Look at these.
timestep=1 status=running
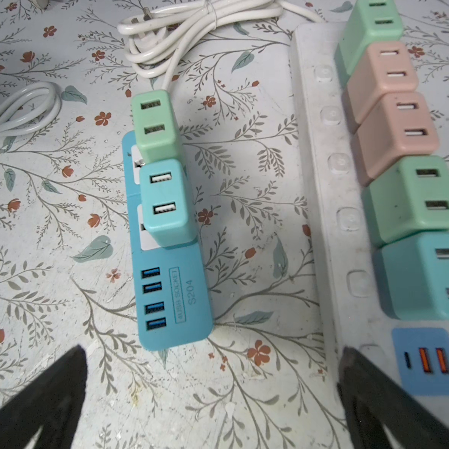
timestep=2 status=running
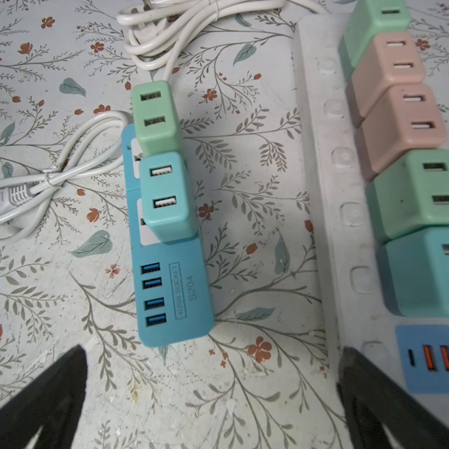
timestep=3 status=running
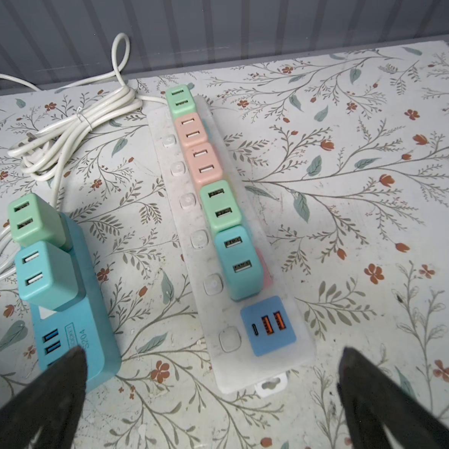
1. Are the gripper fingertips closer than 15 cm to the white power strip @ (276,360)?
yes
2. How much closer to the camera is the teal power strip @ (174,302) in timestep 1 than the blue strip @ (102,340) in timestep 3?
4.0 cm
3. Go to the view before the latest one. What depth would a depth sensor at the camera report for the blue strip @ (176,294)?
16.8 cm
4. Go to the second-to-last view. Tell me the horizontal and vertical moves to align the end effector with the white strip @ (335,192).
9.0 cm right / 1.9 cm up
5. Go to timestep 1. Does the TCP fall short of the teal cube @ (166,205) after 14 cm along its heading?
no
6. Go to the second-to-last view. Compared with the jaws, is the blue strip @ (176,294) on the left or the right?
left
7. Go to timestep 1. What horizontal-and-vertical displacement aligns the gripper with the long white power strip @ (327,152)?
9.2 cm right / 3.9 cm up
